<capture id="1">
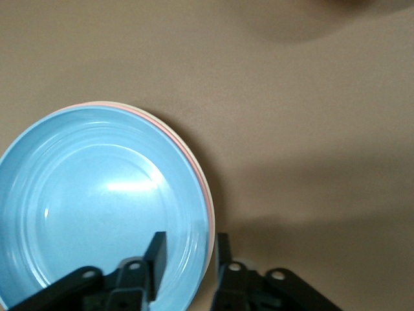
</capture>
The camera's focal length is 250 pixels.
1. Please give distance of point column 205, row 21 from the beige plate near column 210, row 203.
Approx. 15.5 cm
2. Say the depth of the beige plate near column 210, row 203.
Approx. 19.5 cm
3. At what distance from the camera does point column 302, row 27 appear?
Approx. 19.8 cm
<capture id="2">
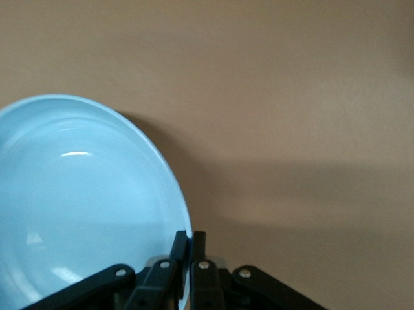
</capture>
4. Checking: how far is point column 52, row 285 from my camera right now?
Approx. 20.3 cm
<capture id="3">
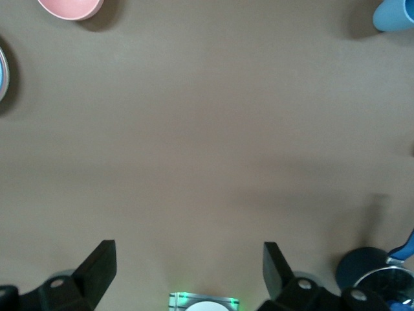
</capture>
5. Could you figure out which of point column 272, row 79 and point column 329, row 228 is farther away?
Point column 329, row 228
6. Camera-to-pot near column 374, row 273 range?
Approx. 56.3 cm
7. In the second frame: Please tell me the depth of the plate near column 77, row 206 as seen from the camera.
Approx. 19.7 cm
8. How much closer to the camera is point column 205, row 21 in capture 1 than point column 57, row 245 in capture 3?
44.5 cm
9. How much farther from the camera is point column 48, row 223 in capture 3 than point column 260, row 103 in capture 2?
44.4 cm
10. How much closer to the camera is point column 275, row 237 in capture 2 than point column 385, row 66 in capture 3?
32.1 cm
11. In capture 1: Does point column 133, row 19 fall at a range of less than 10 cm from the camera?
No
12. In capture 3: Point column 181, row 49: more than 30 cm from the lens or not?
Yes
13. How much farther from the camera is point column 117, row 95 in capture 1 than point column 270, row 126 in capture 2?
3.5 cm
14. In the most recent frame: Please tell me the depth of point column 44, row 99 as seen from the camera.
Approx. 56.6 cm
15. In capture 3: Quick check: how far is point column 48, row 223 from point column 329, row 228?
Approx. 72.3 cm
